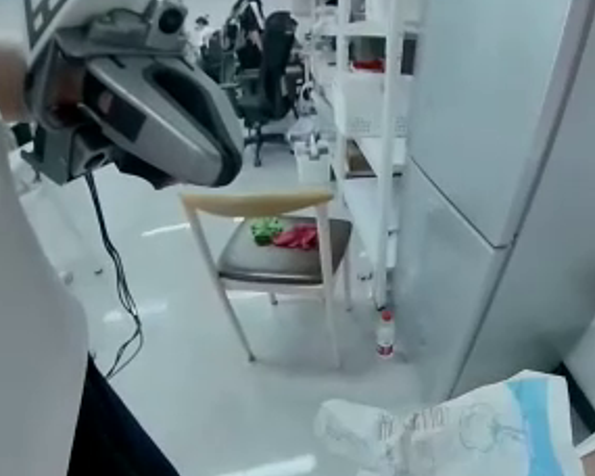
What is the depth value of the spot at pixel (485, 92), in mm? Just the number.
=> 533
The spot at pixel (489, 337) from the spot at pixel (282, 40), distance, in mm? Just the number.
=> 2823
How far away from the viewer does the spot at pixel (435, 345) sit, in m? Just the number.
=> 0.891
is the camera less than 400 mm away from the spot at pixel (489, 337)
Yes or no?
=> no
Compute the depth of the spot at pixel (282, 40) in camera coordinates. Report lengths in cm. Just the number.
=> 267.6
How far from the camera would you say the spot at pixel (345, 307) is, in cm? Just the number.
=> 143.7
